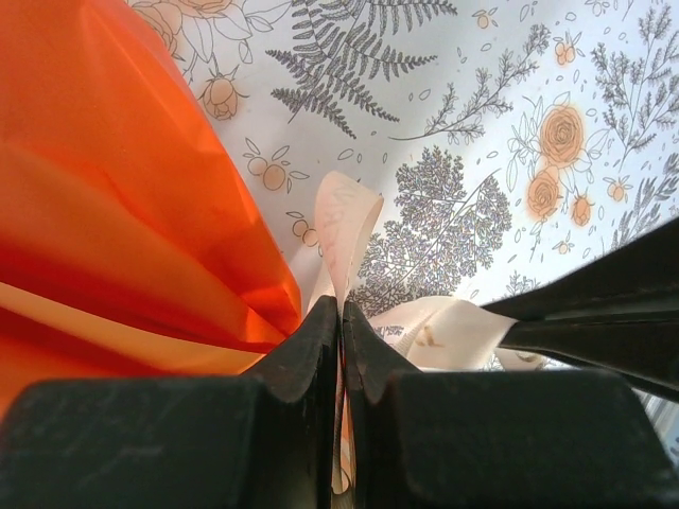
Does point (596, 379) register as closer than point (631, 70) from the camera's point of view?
Yes

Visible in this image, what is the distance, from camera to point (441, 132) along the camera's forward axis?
243mm

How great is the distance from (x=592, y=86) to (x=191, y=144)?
27.7 cm

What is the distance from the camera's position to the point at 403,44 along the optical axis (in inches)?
8.91

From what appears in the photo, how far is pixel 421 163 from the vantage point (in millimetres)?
241

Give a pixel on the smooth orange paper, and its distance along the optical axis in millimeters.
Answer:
[107,212], 115 millimeters

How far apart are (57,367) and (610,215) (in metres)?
0.34

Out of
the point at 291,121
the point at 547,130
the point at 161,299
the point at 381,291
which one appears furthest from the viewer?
the point at 547,130

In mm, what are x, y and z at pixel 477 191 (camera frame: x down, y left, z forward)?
(-40, -89, 258)

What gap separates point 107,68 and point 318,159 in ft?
0.40

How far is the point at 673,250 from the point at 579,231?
21.3 centimetres

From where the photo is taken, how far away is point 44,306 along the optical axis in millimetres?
118

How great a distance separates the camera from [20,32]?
94mm

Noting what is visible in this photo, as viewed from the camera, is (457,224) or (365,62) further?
(457,224)

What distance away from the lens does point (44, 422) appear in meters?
0.03

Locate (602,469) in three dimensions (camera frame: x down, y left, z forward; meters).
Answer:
(0.015, -0.019, 0.029)

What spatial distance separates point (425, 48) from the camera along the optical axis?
0.23 metres

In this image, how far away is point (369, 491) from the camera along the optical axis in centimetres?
5.5
